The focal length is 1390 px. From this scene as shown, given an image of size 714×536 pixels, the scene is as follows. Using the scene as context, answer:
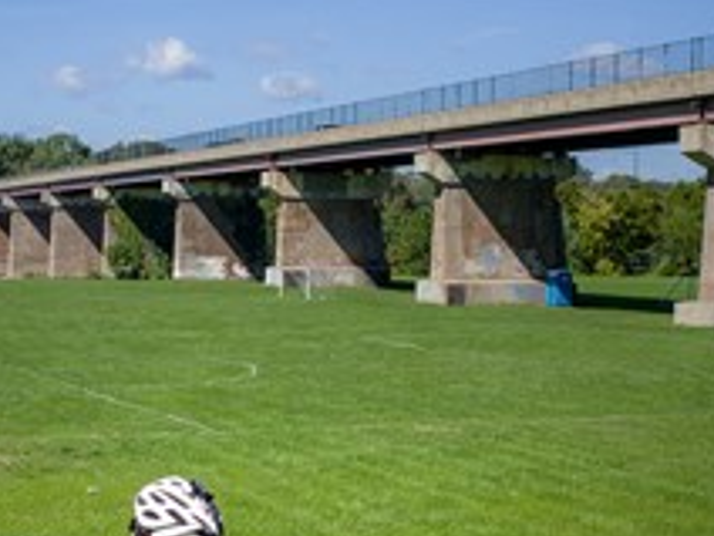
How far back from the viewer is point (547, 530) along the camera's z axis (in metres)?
15.5

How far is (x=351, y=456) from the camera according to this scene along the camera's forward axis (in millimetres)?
20040

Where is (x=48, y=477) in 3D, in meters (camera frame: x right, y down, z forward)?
(-4.12, 2.79, 18.21)

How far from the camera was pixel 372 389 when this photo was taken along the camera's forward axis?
1115 inches

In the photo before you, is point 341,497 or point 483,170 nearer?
point 341,497

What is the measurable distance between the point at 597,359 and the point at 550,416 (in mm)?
10148

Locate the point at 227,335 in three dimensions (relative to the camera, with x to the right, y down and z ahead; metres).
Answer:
(-3.98, 2.07, 42.30)

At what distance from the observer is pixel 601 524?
15833 millimetres

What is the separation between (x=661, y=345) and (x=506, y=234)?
25705 millimetres

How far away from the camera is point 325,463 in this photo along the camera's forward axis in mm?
19481

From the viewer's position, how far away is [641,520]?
16042mm

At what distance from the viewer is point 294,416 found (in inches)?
955

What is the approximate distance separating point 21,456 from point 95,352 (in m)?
16.8

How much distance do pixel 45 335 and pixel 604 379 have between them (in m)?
19.0

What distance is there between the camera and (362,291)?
232ft

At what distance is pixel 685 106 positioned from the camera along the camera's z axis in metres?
48.5

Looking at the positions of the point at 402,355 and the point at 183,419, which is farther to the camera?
the point at 402,355

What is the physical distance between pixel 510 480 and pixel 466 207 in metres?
44.4

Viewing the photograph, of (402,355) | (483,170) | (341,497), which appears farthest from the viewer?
(483,170)

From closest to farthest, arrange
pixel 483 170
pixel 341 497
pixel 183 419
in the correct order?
1. pixel 341 497
2. pixel 183 419
3. pixel 483 170

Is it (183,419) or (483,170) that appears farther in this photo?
(483,170)

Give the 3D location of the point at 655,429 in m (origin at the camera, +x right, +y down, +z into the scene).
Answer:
(4.77, 2.63, 22.96)

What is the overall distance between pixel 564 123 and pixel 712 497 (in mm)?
38606
